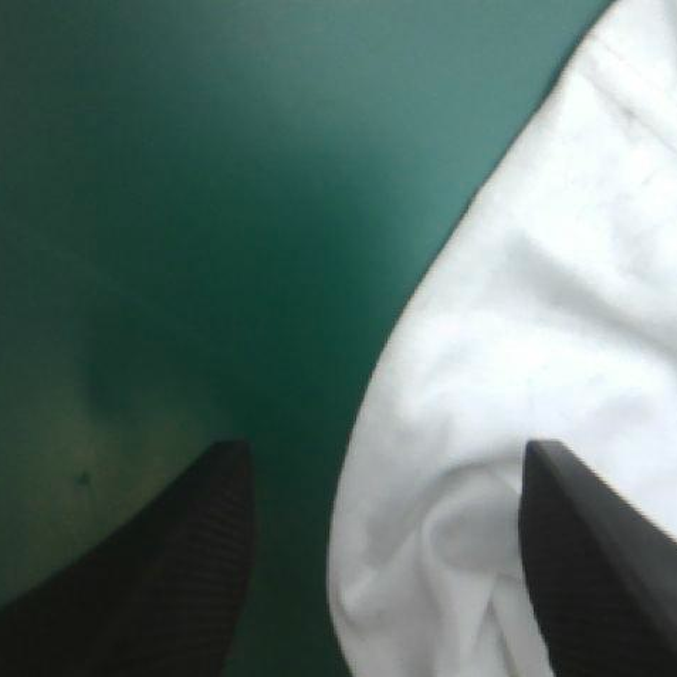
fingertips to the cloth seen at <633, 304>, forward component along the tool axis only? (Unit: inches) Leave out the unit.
1.2

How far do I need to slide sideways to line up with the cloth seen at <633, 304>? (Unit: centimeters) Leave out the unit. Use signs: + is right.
4.8

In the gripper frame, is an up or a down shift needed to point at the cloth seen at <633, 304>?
up

